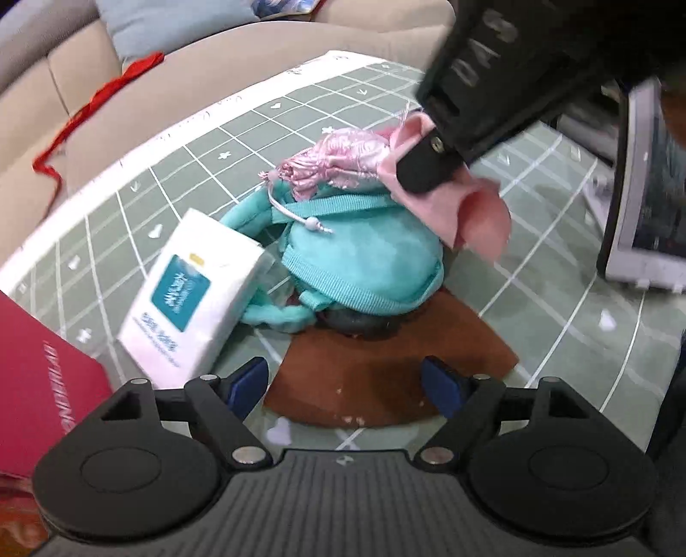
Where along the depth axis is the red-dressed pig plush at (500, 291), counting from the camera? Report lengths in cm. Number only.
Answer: no red-dressed pig plush in this image
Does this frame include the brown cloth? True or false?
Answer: true
